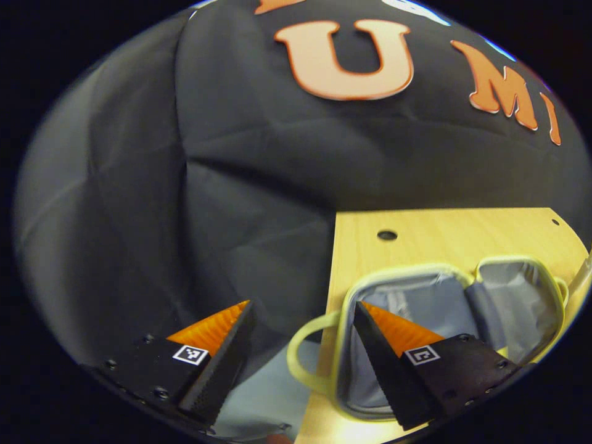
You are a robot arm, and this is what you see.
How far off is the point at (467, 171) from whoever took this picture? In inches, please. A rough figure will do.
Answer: 14 inches from the camera.
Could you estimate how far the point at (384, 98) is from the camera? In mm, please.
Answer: The camera is 347 millimetres from the point at (384, 98).
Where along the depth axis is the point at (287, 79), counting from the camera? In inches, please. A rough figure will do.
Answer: Around 14 inches.
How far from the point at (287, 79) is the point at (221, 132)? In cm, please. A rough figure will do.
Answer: Roughly 23 centimetres.
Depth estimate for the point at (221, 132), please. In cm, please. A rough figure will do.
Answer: 45 centimetres.
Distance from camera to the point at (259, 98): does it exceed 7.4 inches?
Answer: yes
